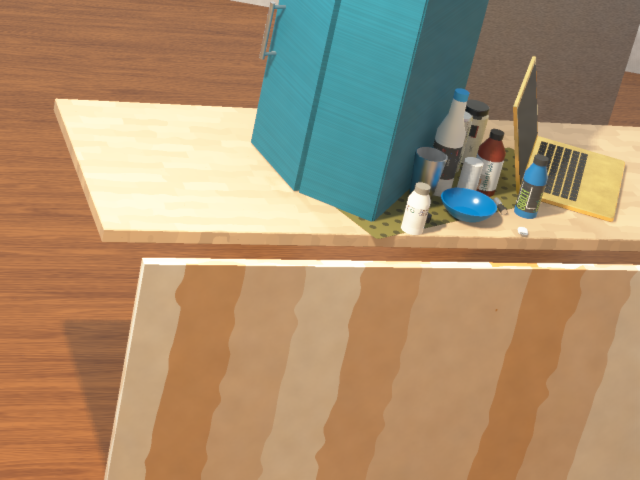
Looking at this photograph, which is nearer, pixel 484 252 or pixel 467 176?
pixel 467 176

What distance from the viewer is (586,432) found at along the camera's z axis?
3268 millimetres

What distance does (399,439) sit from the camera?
3126mm

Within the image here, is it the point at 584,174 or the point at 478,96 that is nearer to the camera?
the point at 584,174

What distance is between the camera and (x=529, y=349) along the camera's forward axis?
3106 millimetres

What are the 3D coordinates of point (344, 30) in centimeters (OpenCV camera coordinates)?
(4.7, -40.4, 316.7)

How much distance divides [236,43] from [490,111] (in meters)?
1.47

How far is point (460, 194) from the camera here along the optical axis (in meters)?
3.44

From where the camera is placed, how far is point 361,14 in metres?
3.14

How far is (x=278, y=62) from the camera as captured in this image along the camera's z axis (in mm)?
3364

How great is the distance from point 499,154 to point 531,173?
0.286 ft

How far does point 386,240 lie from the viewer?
10.743ft

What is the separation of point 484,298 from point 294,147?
0.56 metres

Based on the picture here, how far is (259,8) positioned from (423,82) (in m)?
3.52

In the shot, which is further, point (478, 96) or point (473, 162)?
point (478, 96)

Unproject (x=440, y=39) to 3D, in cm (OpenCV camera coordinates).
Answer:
(23.8, -39.6, 325.1)

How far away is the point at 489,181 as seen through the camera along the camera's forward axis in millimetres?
3485
